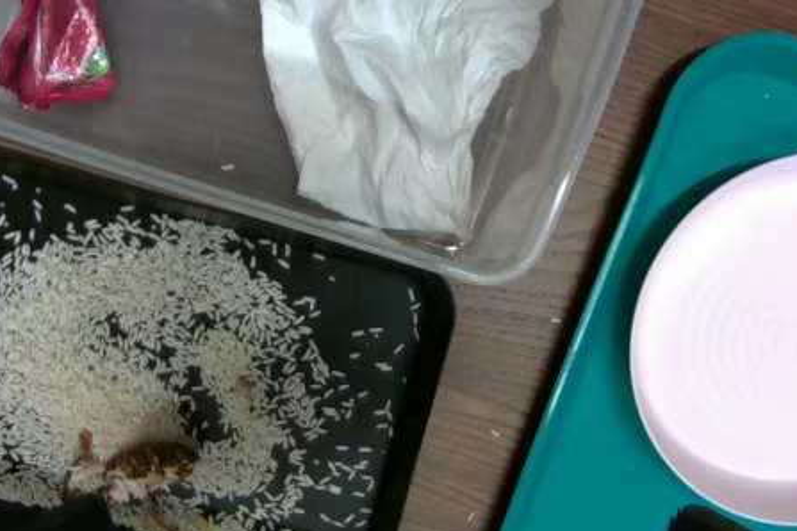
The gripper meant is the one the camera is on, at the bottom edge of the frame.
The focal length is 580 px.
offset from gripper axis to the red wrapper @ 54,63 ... 0.154 metres to the left, 0.063 metres up.
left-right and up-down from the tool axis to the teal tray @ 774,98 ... 0.193 metres to the right, 0.046 metres up.
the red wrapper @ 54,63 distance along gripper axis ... 0.215 metres.
